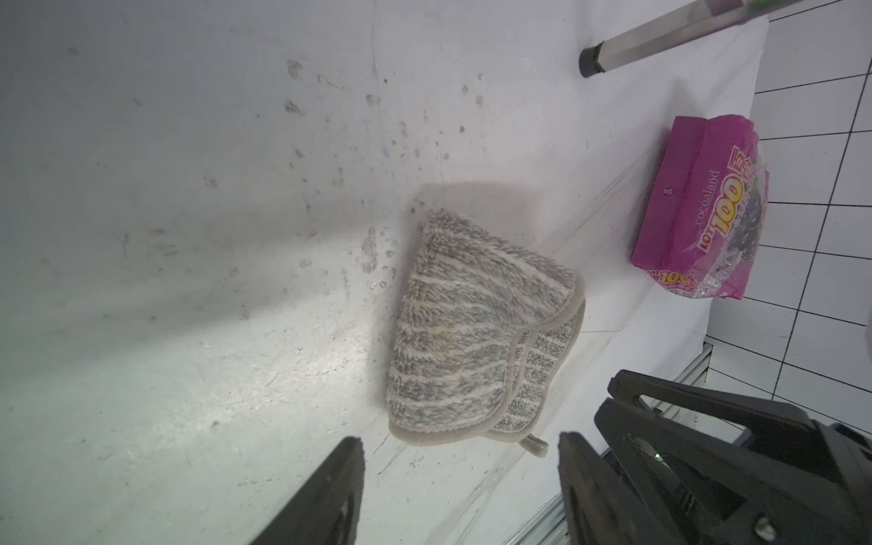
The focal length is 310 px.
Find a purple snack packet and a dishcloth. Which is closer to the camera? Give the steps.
Purple snack packet: at (697, 241), depth: about 25.8 cm
Dishcloth: at (492, 307), depth: about 16.8 cm
Compare the depths: 16.8 < 25.8
Closer: dishcloth
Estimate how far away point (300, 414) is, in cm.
14.5
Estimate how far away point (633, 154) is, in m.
0.263
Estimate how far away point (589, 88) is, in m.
0.210
